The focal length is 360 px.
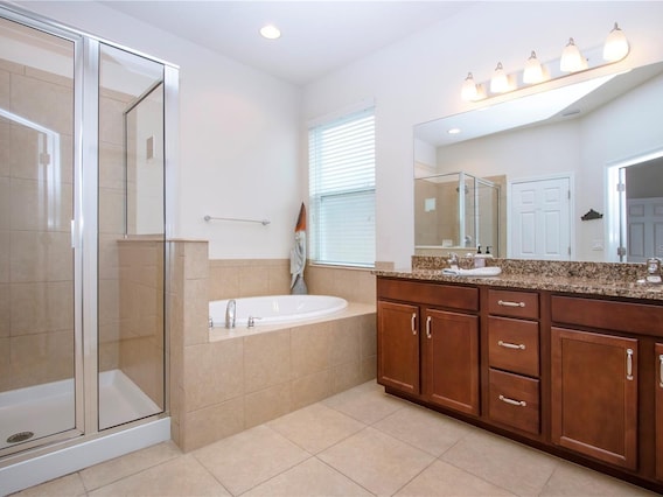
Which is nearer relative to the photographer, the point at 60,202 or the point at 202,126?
the point at 60,202

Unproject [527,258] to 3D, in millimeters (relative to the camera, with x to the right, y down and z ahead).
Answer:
(1232, 63, 2261)

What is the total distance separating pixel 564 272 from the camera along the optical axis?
211 centimetres

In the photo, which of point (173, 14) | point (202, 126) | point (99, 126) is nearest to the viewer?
point (99, 126)

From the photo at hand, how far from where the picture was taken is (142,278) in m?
2.25

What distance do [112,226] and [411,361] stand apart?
2030mm

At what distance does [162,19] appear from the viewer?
2663 millimetres

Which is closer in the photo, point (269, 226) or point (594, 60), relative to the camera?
point (594, 60)

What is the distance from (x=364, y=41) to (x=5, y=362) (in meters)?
3.44

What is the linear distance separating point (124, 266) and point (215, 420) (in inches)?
44.0

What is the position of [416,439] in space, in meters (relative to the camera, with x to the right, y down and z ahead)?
(0.46, 1.04, 1.95)

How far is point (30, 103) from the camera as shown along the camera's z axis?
2186 mm

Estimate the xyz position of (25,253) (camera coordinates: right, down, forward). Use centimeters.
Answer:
(-191, 3, 219)

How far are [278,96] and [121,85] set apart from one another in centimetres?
165

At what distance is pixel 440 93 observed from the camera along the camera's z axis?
2710mm

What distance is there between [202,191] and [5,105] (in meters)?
1.33

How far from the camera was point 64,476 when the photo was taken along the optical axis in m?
1.62

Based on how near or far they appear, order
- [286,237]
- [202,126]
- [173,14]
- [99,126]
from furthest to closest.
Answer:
[286,237] > [202,126] > [173,14] > [99,126]

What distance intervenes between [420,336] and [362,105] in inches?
83.6

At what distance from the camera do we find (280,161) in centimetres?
367

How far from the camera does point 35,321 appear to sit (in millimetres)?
2260

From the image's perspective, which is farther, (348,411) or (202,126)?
(202,126)

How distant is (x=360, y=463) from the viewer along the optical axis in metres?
1.73
